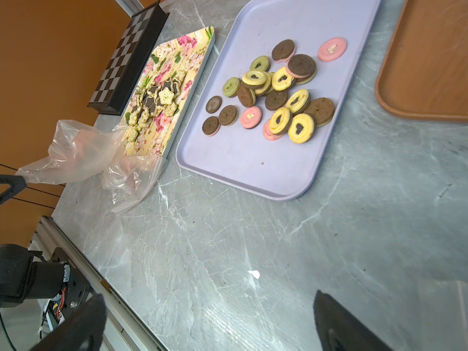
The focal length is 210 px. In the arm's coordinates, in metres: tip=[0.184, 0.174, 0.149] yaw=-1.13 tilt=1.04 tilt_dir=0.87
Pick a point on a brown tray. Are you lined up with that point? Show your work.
Brown tray: at (449, 75)
Spot straight below the gripper: (297, 299)
Error right in the image ≈ 0.158 m
Error up in the image ≈ 0.168 m
Image right, in the arm's axes = (cos(yaw), sin(yaw)) = (cos(-1.13), sin(-1.13)) = (0.427, -0.904)
Image up, in the arm's axes = (-sin(yaw), cos(yaw)) = (0.904, 0.427)
Move = error right · image right + error up · image up = 0.158 · (0.427, -0.904) + 0.168 · (0.904, 0.427) = (0.219, -0.071) m
Goal = tip + move = (0.184, 0.174) + (0.219, -0.071) = (0.403, 0.103) m
Distance to move = √(0.219² + (-0.071)²) = 0.230 m
Lined up (within 0.02 m)? 0.230 ≥ 0.02, so no
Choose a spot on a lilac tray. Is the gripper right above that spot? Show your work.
Lilac tray: at (264, 167)
Spot straight below the gripper: (297, 299)
Error right in the image ≈ -0.017 m
Error up in the image ≈ 0.136 m
Image right, in the arm's axes = (cos(yaw), sin(yaw)) = (cos(-1.13), sin(-1.13)) = (0.427, -0.904)
Image up, in the arm's axes = (-sin(yaw), cos(yaw)) = (0.904, 0.427)
Move = error right · image right + error up · image up = -0.017 · (0.427, -0.904) + 0.136 · (0.904, 0.427) = (0.116, 0.073) m
Goal = tip + move = (0.184, 0.174) + (0.116, 0.073) = (0.300, 0.247) m
Distance to move = √(0.116² + 0.073²) = 0.137 m
Lined up (within 0.02 m)? 0.137 ≥ 0.02, so no
